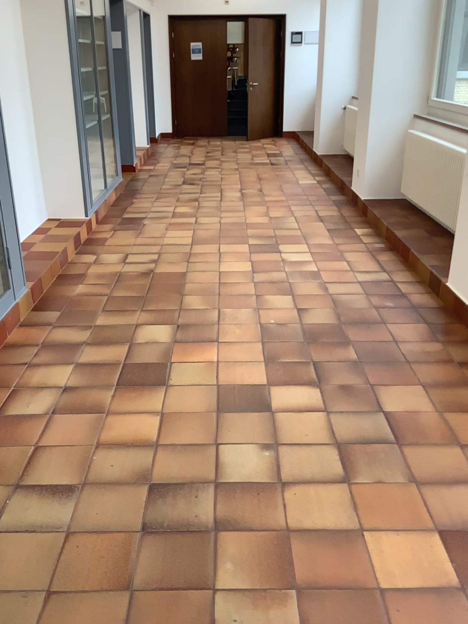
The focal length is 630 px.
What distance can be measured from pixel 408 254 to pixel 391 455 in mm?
2804

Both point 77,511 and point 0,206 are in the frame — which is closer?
point 77,511

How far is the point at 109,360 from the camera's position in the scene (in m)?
3.29

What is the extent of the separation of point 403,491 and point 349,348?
1.22m

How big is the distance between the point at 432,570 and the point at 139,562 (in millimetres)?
910

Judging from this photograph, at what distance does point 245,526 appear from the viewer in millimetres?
2122

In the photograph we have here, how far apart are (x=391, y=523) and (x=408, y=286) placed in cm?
248

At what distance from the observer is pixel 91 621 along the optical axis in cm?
176

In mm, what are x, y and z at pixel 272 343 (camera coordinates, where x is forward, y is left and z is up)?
(3497, -215, -172)

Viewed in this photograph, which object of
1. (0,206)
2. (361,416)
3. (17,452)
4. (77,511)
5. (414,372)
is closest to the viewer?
(77,511)

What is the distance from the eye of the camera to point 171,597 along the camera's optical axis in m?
1.84

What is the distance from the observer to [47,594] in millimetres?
1842

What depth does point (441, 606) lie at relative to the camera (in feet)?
5.95

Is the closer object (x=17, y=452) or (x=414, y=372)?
(x=17, y=452)

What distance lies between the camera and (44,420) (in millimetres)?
2741

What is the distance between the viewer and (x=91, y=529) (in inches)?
82.8

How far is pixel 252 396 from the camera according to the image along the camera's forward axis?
9.66 ft

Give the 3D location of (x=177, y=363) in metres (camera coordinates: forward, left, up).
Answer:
(3.25, 0.29, -0.27)

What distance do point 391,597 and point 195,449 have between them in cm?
98

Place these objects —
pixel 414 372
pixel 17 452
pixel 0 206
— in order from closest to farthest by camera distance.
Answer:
pixel 17 452 → pixel 414 372 → pixel 0 206

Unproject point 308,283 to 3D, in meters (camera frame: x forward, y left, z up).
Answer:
(4.40, -0.52, 0.20)

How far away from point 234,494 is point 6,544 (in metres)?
0.79
